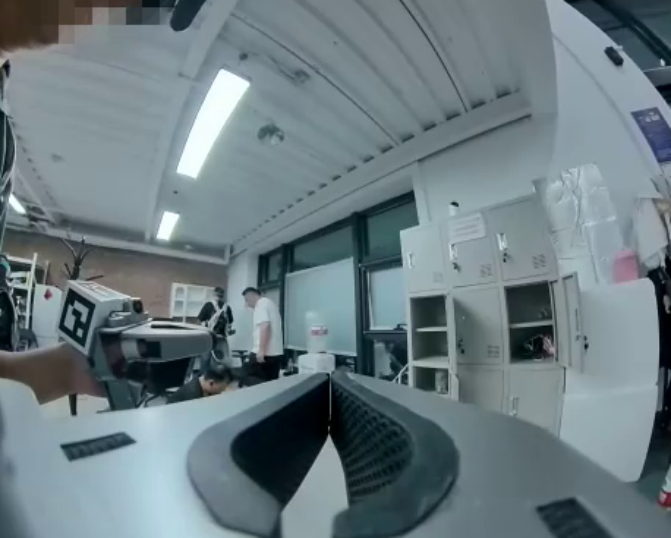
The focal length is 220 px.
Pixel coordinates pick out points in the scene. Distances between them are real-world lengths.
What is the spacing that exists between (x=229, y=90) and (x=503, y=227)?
1743 millimetres

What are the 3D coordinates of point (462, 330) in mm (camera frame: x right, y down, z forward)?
(722, 353, 1147)

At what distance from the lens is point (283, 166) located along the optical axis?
228.3 cm

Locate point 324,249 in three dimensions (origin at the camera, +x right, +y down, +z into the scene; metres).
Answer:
(-0.163, -0.283, 3.287)

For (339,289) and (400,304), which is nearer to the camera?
(400,304)

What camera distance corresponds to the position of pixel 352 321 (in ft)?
8.683

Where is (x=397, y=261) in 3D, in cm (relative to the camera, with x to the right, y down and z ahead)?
(66.6, -7.7, 232.2)

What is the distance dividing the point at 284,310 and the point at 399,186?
2.602 metres

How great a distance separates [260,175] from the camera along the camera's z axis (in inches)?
94.94

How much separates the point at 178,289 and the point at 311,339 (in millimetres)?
3351

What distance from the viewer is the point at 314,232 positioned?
134.47 inches

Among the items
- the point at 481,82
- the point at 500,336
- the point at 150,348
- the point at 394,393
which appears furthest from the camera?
the point at 481,82

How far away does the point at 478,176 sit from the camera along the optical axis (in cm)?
154.5

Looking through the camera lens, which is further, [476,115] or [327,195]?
[327,195]

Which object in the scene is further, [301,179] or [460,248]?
[301,179]

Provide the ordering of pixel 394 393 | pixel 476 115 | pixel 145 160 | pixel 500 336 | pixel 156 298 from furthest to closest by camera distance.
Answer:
1. pixel 156 298
2. pixel 145 160
3. pixel 476 115
4. pixel 500 336
5. pixel 394 393

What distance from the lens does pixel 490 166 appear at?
1.475 meters

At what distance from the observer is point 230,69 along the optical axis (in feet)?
2.922

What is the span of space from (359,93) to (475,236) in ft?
4.475

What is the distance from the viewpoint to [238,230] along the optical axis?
3.987m

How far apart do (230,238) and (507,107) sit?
4.728 m

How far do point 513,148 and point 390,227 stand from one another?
1499 mm

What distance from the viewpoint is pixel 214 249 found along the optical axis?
4.535 meters
